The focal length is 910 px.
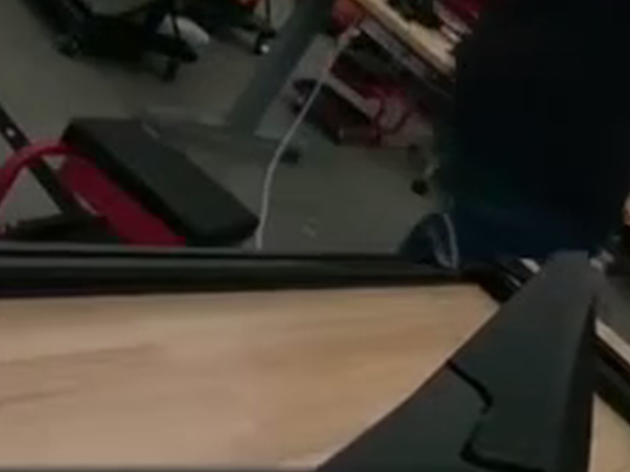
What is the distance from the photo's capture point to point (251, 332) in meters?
0.575

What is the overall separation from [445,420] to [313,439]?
461 mm

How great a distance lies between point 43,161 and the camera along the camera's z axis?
6.717 feet

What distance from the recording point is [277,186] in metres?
3.222

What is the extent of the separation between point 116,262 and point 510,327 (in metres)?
0.473

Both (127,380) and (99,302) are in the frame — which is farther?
(99,302)

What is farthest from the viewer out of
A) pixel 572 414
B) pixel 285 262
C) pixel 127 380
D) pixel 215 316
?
pixel 285 262

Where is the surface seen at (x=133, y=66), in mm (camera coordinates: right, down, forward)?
(-616, -607, 3426)

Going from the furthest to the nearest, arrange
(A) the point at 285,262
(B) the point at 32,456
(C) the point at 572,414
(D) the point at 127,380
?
(A) the point at 285,262, (D) the point at 127,380, (B) the point at 32,456, (C) the point at 572,414

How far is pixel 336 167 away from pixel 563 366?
11.948 ft

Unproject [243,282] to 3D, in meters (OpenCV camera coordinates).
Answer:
(-0.042, 0.029, 0.624)

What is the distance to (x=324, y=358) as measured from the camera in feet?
1.954

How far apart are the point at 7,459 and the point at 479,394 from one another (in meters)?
0.365

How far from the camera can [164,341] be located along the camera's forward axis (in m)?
0.525

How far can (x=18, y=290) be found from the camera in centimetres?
49.5

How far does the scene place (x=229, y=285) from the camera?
0.614m

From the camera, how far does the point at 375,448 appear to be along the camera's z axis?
65 mm

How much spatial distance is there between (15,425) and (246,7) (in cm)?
358.7

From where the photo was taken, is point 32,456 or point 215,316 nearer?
point 32,456

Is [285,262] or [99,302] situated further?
[285,262]

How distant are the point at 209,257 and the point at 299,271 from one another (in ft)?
0.253

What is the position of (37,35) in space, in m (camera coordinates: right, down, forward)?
(-0.873, -0.664, 3.226)

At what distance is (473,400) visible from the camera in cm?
6.9
